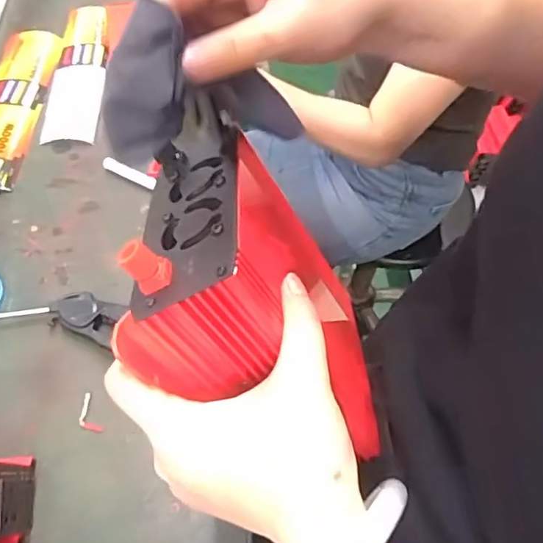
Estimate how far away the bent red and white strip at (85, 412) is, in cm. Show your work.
Opposite edges: (85, 393), (99, 433)
True size ≈ 4.5 cm
Size in the image = √((99 - 85)² + (433 - 393)²) = 42 px
Focal length ≈ 550 px
Depth = focal length × true size / size in the image = 550 × 4.5 / 42 = 58.9 cm
